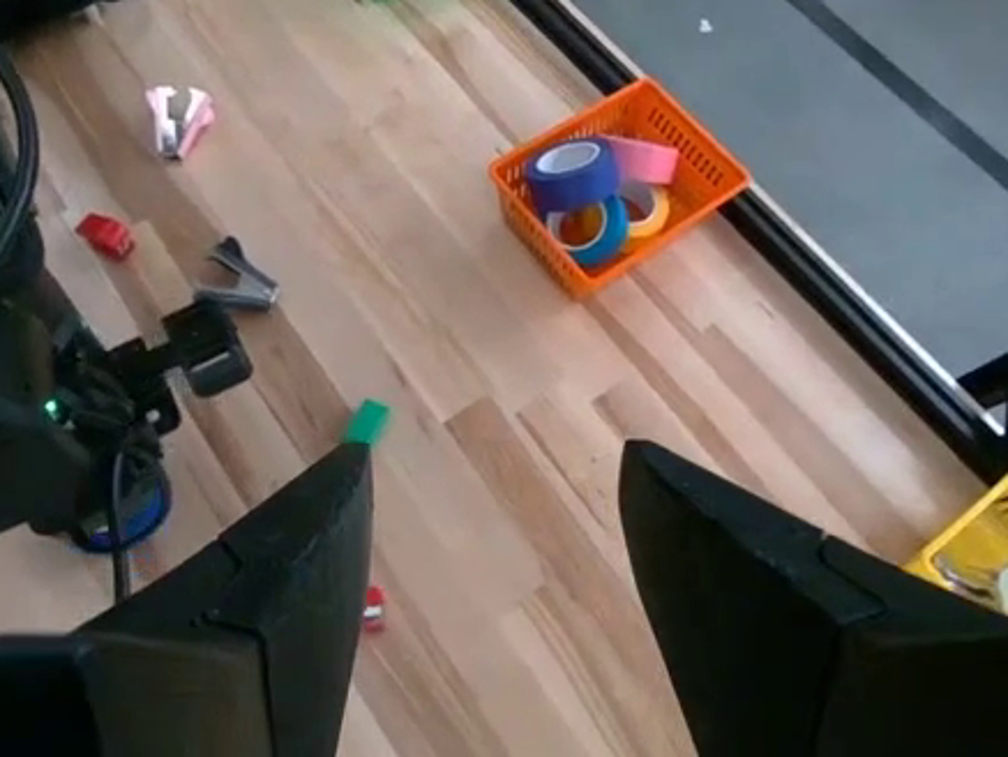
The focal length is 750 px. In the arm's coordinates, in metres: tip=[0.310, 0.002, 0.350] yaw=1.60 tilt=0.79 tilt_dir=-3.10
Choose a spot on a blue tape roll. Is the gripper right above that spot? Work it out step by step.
Blue tape roll: pixel (573, 176)
Spot straight below the gripper: (460, 636)
Offset right in the picture ≈ 0.075 m
Offset up in the picture ≈ 0.274 m
Picture right, in the arm's axes = (cos(yaw), sin(yaw)) = (cos(1.60), sin(1.60)) = (-0.029, 1.000)
Picture up, in the arm's axes = (-sin(yaw), cos(yaw)) = (-1.000, -0.029)
Move = offset right × picture right + offset up × picture up = 0.075 × (-0.029, 1.000) + 0.274 × (-1.000, -0.029) = (-0.276, 0.067) m
New position = tip + move = (0.310, 0.002) + (-0.276, 0.067) = (0.034, 0.069) m
Distance to move = √((-0.276)² + 0.067²) = 0.284 m
Lined up (within 0.02 m)? 0.284 ≥ 0.02, so no
